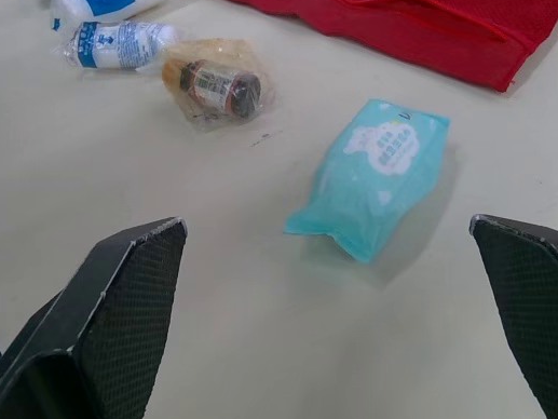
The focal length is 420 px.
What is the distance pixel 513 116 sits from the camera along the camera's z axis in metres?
0.230

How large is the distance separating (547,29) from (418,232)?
20.3 centimetres

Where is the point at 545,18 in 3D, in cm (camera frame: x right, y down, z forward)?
(18.6, -13.3, 28.6)

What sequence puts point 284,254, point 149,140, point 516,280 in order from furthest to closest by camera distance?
point 149,140 → point 284,254 → point 516,280

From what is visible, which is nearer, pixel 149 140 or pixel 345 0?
pixel 149 140

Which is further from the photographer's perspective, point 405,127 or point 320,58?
point 320,58

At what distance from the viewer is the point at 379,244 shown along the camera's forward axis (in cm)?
16.3

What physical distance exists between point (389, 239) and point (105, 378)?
0.141 meters

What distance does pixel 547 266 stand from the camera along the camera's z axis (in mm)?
72

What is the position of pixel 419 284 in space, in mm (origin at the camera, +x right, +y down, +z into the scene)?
(56, 30, 165)

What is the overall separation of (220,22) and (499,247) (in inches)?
11.90

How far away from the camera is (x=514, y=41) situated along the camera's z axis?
0.865 ft

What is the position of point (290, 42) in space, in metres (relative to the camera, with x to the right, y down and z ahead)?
(0.009, -0.120, 0.302)

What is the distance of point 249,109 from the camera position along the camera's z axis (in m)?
0.242

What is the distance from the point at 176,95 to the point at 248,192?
0.300ft

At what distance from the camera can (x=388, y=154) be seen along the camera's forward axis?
18.3 cm

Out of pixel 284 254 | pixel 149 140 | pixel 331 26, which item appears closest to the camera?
pixel 284 254

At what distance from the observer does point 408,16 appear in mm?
289

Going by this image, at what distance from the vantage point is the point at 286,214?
7.73 inches

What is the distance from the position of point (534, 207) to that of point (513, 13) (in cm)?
18.3

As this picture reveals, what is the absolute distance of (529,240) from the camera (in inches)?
3.07

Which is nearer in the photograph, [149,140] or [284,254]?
[284,254]

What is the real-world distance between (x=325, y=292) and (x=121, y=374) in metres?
0.109
